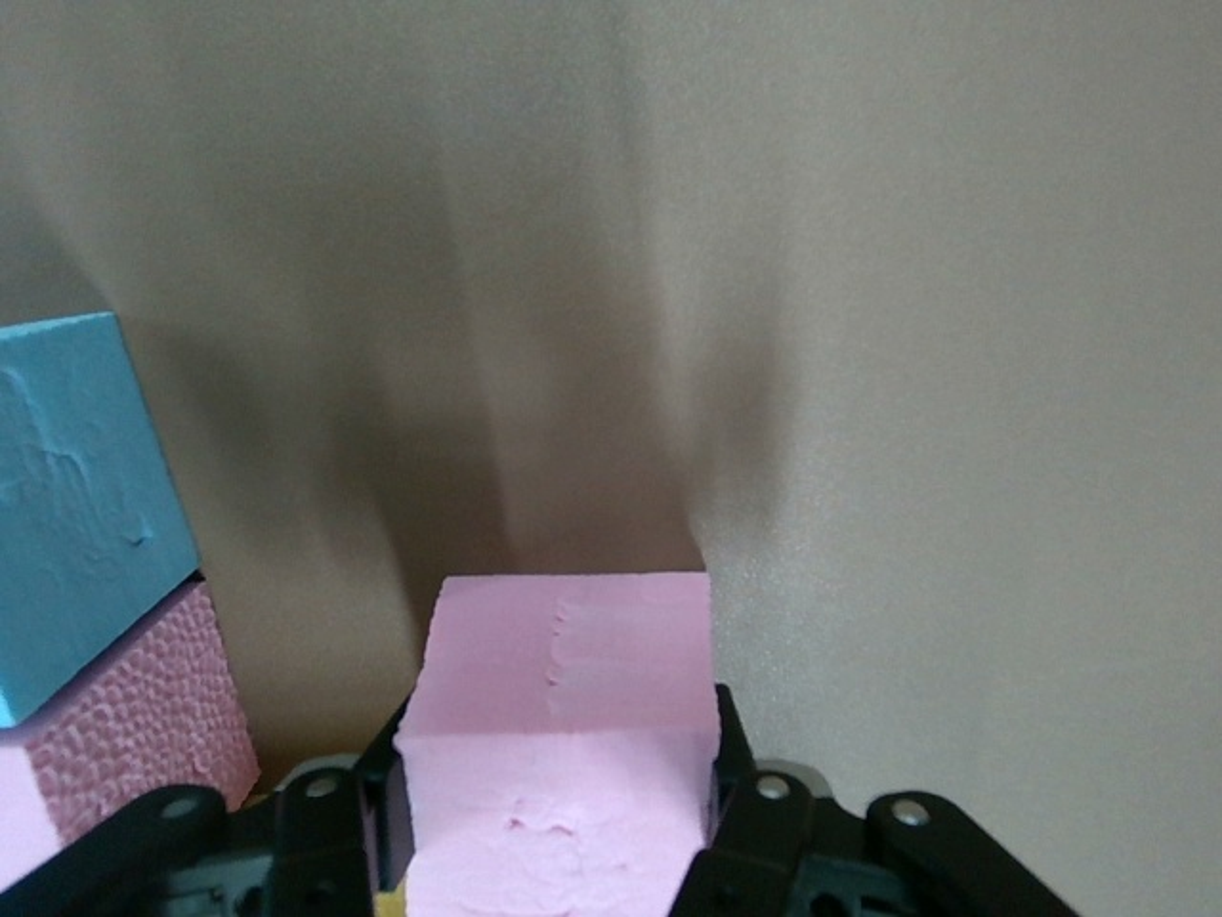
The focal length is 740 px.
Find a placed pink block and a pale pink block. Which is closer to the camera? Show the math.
Placed pink block: at (558, 736), depth ≈ 12.5 cm
Pale pink block: at (149, 717), depth ≈ 15.8 cm
Depths: 12.5 < 15.8
Answer: placed pink block
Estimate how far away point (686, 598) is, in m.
0.162
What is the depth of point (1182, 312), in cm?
15.6
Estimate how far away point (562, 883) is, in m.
0.137
